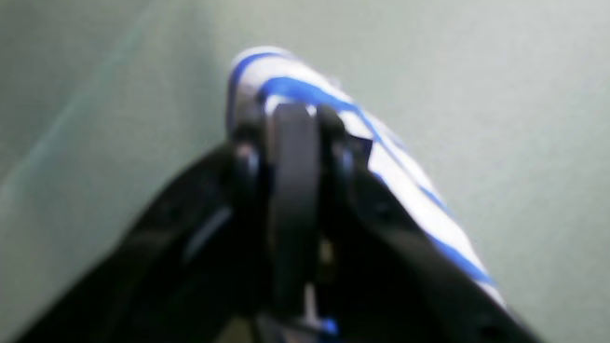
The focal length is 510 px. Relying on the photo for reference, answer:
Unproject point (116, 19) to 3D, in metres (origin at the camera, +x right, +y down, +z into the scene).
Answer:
(-0.085, -0.068, 0.222)

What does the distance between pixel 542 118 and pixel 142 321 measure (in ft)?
0.66

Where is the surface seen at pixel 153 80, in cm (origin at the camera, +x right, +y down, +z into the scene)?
(-6.5, -3.9, 21.2)

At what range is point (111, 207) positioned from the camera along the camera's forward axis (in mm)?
189

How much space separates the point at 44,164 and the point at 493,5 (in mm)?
210

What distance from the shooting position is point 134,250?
76mm

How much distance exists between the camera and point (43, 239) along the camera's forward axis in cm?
18.2

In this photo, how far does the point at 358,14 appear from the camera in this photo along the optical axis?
0.766ft

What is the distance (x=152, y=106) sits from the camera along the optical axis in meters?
0.21

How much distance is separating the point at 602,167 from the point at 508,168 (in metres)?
0.04

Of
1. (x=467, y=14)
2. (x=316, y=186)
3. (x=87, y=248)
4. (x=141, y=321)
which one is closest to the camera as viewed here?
(x=141, y=321)

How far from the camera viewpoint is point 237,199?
9.4cm

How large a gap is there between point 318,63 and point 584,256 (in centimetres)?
13.0

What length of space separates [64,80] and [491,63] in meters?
0.18

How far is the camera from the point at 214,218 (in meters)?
0.09

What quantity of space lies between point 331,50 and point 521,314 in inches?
5.11

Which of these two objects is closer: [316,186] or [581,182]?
[316,186]

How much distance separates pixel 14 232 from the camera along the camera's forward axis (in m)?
0.18

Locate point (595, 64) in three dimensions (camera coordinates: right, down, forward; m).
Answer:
(0.129, -0.048, 0.232)

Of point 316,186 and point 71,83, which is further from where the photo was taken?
point 71,83

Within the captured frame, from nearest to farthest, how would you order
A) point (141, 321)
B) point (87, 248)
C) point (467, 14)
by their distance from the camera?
point (141, 321) → point (87, 248) → point (467, 14)

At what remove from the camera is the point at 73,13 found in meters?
0.22

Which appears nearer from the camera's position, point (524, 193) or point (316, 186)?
point (316, 186)
